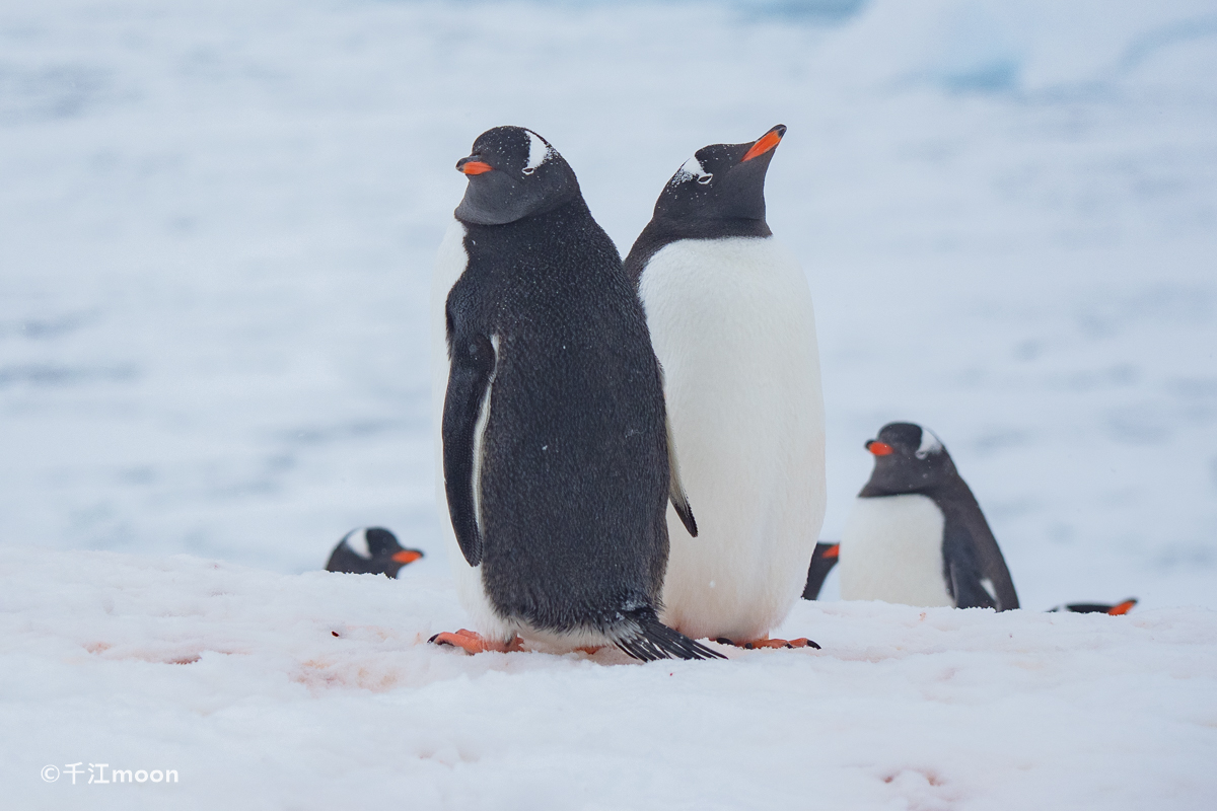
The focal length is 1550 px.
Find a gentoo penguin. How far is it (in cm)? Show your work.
Location: (549, 415)
Edges: (509, 127), (578, 645)
Apparent span = sqrt((578 - 509)^2 + (645 - 127)^2) = 523 px
Physical span ≈ 69.0 cm
Depth = focal length * physical span / apparent span = 1550 * 69.0 / 523 = 204.5 cm
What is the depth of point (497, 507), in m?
2.02
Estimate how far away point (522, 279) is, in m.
2.07
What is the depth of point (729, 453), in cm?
224.1
